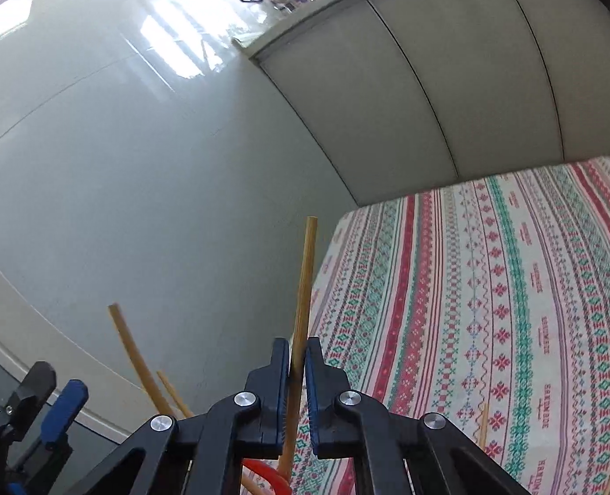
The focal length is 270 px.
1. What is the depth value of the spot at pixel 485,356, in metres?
0.207 m.
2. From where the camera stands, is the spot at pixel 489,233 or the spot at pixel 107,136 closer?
The spot at pixel 489,233.
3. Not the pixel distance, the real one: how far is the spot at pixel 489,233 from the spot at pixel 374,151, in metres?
0.618 m.
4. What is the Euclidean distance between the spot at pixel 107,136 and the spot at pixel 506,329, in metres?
0.653 m.
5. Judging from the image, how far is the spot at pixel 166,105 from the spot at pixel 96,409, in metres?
0.569 m.
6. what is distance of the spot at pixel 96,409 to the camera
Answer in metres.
0.198 m.
